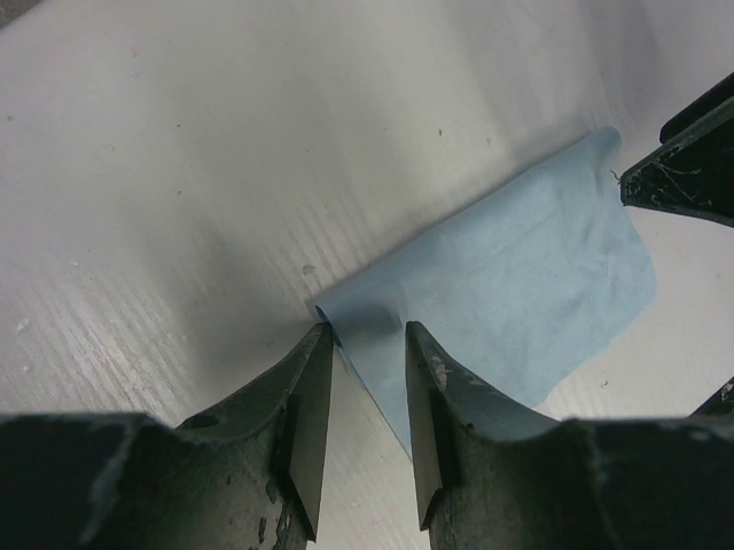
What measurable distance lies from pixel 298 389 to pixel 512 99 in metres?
0.141

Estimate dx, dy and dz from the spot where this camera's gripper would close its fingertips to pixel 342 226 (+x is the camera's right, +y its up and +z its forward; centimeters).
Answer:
(-0.8, 3.5, 0.3)

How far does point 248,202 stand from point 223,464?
10.9 centimetres

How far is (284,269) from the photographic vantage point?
0.146 meters

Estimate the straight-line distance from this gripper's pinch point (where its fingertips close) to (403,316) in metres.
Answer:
0.017

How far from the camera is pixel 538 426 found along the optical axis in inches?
2.63

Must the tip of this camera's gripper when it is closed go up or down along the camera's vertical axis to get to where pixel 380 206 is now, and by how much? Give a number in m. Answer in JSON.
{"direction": "up", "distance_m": 0.043}

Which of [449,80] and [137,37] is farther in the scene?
[449,80]

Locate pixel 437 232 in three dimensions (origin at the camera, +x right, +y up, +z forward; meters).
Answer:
(0.023, 0.015, 0.163)

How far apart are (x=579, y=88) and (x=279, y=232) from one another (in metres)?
0.137

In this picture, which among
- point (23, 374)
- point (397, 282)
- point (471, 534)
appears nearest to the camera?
point (471, 534)

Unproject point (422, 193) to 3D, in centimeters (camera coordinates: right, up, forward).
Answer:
(1.8, 2.9, 16.2)

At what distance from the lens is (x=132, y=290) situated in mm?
131

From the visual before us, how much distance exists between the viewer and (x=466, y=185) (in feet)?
0.551

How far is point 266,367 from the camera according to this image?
0.145m

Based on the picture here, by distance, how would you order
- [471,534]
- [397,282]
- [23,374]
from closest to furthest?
[471,534] → [23,374] → [397,282]

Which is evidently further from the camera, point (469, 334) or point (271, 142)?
point (469, 334)

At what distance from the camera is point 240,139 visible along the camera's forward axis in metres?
0.140

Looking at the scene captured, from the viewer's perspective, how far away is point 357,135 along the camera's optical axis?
153 mm

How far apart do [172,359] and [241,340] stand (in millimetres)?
21

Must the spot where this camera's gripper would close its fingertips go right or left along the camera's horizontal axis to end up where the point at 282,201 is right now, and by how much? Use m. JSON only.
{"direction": "left", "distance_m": 0.027}

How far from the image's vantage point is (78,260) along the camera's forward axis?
4.97 inches

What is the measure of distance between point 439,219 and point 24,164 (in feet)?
0.420

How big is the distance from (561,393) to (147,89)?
0.188 metres

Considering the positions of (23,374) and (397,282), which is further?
(397,282)

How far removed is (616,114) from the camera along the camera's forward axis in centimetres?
19.1

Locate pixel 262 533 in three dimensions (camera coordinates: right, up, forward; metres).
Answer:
(-0.016, -0.037, 0.064)
